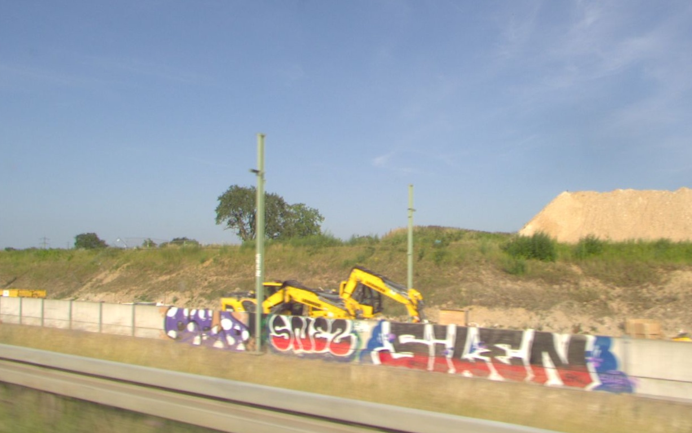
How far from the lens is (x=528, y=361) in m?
16.1

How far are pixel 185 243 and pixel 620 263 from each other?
4558 centimetres

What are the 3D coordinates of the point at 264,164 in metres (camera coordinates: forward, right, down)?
(21.99, -3.20, -1.95)

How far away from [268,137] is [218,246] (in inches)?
2017

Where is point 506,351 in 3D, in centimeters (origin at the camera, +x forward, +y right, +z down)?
(1629, 480, 387)

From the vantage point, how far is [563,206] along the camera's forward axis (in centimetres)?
6117

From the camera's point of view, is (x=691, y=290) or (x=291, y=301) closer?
(x=291, y=301)

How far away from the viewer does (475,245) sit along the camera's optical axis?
157ft

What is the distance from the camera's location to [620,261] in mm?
44676

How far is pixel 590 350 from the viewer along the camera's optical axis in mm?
15164

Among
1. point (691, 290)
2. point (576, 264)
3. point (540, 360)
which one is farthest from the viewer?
point (576, 264)

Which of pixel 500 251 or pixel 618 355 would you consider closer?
pixel 618 355

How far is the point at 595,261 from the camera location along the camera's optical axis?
149 feet

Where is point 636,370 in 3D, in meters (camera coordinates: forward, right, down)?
(14.51, 7.77, 3.97)

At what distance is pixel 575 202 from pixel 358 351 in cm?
4924

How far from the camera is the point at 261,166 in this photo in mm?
21820

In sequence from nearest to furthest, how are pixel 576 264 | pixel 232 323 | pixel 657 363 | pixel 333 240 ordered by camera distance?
pixel 657 363
pixel 232 323
pixel 576 264
pixel 333 240

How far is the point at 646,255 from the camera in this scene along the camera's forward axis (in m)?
43.9

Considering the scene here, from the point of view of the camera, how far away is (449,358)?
682 inches

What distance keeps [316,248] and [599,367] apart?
40.6 m

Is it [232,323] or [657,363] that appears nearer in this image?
[657,363]

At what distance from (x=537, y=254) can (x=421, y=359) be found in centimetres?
3154

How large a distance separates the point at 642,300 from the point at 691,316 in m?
3.50
